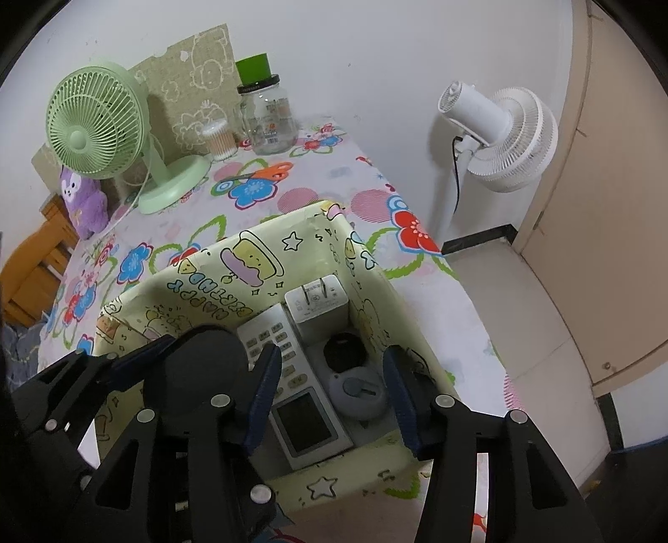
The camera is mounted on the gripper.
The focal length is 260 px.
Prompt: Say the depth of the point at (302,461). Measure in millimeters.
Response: Somewhere near 128 mm.

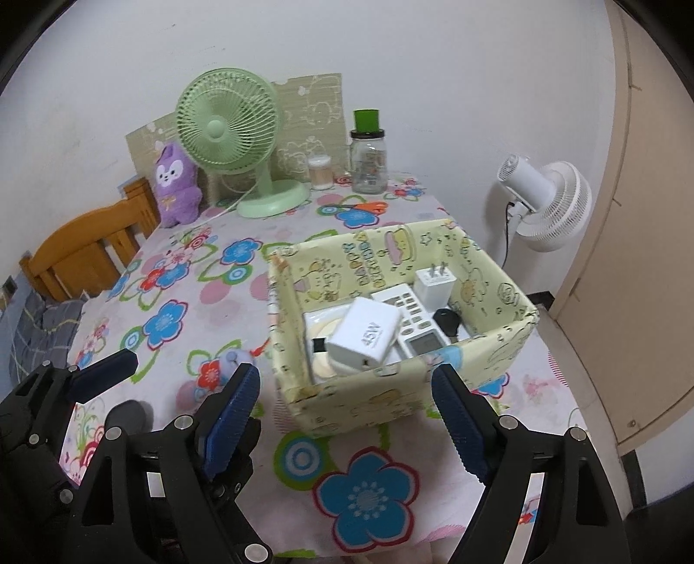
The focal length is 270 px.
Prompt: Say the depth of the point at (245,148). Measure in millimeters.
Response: Somewhere near 386 mm.

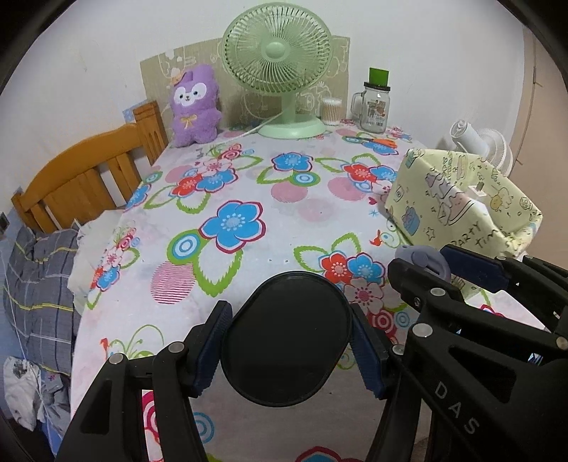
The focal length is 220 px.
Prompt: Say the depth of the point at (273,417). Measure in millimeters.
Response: Somewhere near 128 mm.

